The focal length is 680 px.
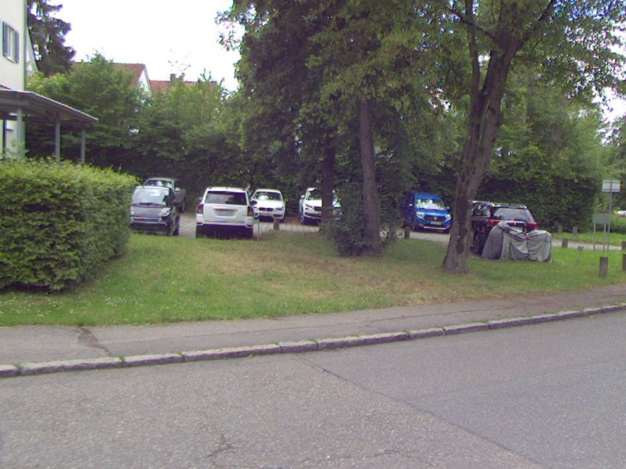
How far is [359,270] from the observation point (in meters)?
13.7

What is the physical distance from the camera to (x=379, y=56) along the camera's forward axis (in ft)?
42.9

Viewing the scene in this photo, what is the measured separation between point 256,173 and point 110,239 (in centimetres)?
2286

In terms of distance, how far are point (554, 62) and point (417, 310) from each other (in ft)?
23.9

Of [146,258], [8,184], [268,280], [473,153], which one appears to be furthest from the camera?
[473,153]

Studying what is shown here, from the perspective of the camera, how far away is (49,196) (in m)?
9.24

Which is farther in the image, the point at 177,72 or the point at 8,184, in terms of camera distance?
the point at 177,72

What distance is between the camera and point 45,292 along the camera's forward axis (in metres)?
9.31

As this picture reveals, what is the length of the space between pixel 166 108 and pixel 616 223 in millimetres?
25394

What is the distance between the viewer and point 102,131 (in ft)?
112

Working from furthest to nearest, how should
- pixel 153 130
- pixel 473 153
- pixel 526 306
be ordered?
pixel 153 130
pixel 473 153
pixel 526 306

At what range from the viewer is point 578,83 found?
1474 centimetres

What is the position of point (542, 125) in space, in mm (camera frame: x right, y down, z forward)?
(12074, -5495, 35343)

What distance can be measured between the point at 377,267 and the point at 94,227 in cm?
598

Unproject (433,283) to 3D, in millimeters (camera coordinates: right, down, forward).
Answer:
(2228, 877, 12594)

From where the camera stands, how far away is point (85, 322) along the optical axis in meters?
8.10

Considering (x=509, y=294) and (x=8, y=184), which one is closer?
(x=8, y=184)

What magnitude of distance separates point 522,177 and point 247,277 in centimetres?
2646

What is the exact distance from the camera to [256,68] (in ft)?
57.3

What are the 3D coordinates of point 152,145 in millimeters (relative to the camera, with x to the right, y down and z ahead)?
(-8255, -4412, 35057)

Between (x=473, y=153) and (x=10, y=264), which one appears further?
(x=473, y=153)

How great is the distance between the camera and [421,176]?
118 feet

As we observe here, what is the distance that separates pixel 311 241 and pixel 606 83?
9121 mm
